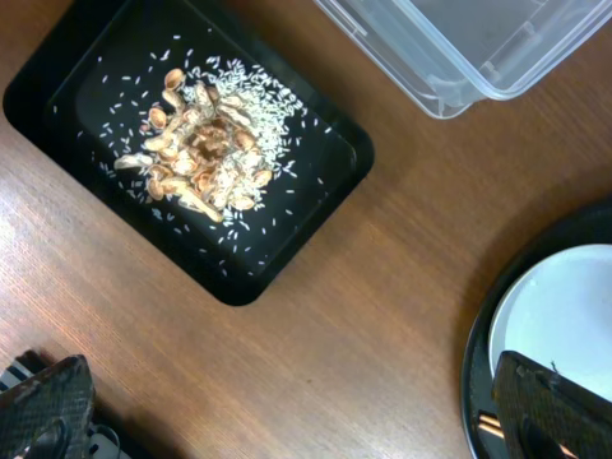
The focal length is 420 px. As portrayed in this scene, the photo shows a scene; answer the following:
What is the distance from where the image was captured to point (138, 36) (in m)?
0.362

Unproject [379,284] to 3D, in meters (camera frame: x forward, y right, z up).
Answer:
(0.392, 0.069, -0.052)

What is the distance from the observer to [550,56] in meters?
0.272

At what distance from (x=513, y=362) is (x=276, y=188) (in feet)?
1.004

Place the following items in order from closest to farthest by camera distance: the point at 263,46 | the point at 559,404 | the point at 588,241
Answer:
the point at 559,404 → the point at 263,46 → the point at 588,241

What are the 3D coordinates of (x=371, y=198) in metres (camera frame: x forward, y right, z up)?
(0.385, 0.060, 0.029)

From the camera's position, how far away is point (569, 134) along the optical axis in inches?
15.09

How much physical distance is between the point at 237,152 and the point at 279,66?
3.29 inches

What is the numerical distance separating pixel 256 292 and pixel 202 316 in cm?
6.0

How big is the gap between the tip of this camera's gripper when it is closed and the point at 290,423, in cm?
34.6

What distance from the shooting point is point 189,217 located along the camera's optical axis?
1.245ft

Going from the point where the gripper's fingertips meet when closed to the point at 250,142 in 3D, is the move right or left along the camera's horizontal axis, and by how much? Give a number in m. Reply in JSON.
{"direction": "left", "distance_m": 0.047}

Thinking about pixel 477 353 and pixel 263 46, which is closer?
pixel 263 46

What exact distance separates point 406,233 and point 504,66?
0.172m

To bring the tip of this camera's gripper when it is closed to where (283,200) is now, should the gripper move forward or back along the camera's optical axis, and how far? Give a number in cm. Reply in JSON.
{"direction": "forward", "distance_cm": 28.5}

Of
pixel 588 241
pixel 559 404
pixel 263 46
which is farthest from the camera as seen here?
pixel 588 241

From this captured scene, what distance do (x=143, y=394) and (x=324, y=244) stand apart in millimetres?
229

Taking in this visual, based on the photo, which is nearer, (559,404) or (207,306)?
(559,404)

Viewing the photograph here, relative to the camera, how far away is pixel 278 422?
0.403 metres

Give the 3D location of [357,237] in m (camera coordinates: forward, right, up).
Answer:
(0.388, 0.048, -0.008)

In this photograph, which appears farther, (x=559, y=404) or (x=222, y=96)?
(x=222, y=96)

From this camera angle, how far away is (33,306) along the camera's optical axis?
387 mm

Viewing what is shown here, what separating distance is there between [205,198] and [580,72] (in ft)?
1.181

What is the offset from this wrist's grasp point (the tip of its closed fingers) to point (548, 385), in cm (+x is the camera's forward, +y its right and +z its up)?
(-1.9, 4.8, 0.5)

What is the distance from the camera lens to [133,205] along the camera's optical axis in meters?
0.376

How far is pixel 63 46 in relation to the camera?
0.348 metres

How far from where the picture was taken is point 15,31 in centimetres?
36.4
